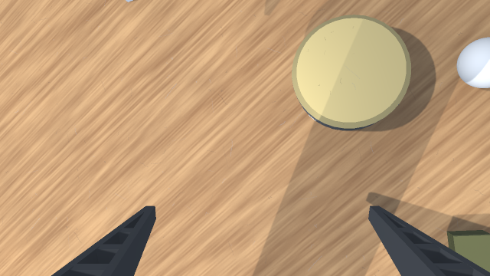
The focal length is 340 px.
finger alignment to the can @ (351,72)	Right by 70mm, then up by 54mm.
the can @ (351,72) ahead of fingertips along the gripper's axis	109mm.
fingertip approach offset of the block @ (472,246)	67mm.
